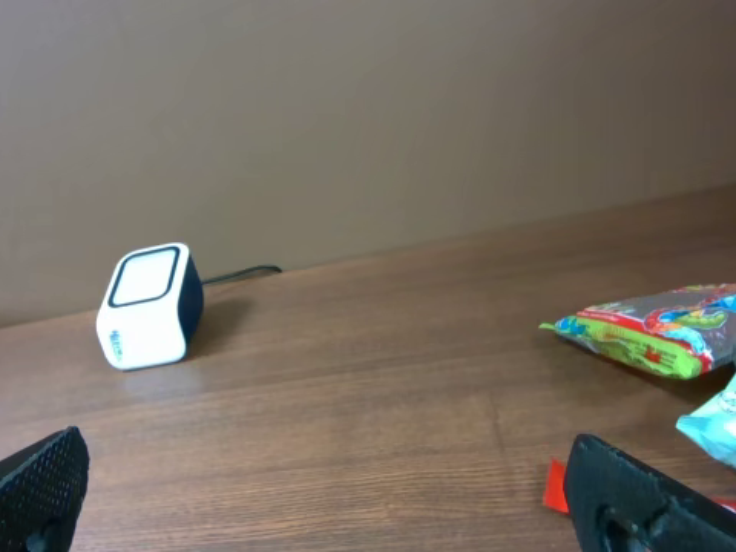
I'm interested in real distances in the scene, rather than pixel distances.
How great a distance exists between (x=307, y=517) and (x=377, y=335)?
0.646 ft

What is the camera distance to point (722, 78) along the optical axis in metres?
0.56

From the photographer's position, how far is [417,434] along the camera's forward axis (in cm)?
35.0

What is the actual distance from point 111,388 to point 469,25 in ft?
1.71

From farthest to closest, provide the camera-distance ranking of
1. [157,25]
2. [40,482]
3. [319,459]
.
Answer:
[157,25] > [319,459] > [40,482]

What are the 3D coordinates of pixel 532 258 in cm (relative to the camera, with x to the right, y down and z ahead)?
(17.4, -1.9, 54.6)

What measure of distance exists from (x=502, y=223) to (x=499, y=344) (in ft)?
0.79

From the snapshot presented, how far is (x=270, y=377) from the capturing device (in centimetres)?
44.1

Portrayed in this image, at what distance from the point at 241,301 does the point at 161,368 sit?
132 mm

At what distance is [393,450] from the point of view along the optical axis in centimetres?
34.2

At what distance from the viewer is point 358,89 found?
54.8 cm

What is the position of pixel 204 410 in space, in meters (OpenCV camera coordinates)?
(-0.140, 0.115, 0.417)

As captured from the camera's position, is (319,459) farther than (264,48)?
No

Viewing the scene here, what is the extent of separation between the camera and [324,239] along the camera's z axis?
62.8cm

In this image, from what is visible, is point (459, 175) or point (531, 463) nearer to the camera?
point (531, 463)

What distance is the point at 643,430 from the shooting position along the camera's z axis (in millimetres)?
321

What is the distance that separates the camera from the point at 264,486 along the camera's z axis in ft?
1.09
